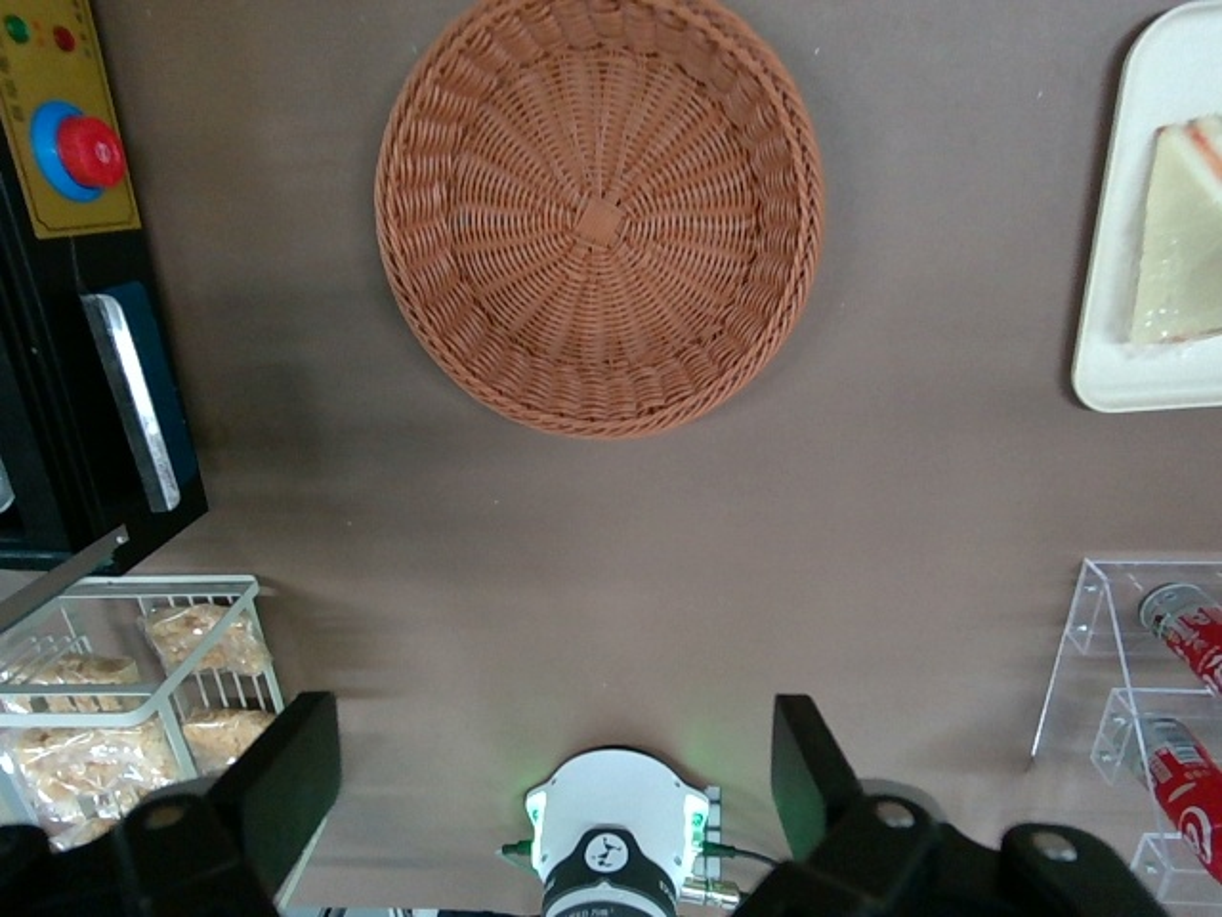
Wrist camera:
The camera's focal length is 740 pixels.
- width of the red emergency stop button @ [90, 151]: 1.6in
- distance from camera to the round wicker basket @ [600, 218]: 20.6in
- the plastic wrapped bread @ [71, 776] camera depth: 22.5in
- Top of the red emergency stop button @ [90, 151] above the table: 3.4in
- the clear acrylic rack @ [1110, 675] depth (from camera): 26.2in
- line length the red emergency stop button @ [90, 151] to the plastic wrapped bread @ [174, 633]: 16.1in
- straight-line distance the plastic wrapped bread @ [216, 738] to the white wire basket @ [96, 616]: 6.5in
